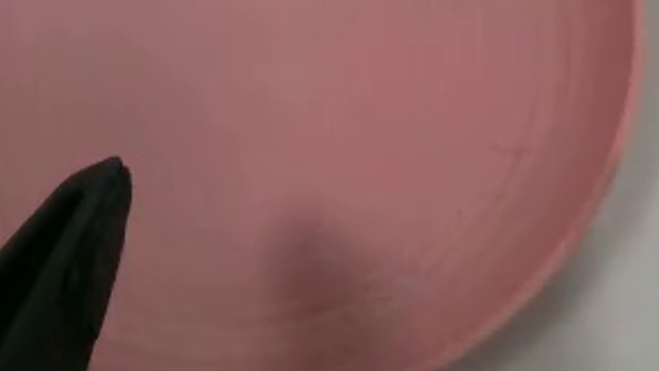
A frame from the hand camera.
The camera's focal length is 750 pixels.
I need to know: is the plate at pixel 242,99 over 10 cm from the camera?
yes

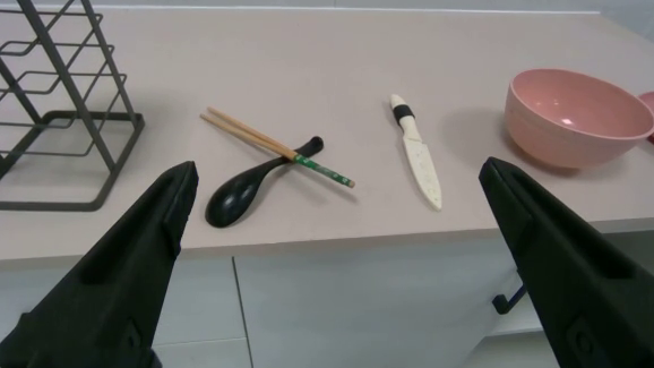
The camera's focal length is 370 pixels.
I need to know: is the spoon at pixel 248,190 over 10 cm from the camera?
yes

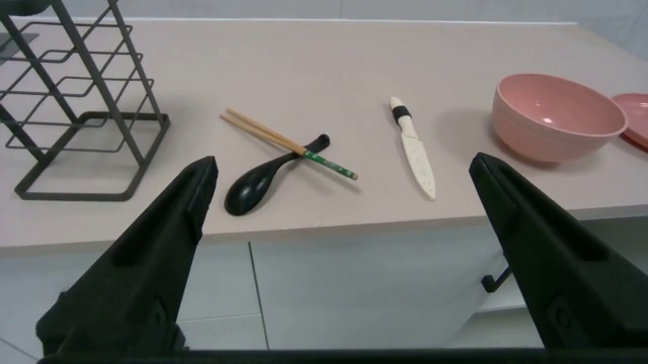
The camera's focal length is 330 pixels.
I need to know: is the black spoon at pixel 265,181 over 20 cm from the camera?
yes

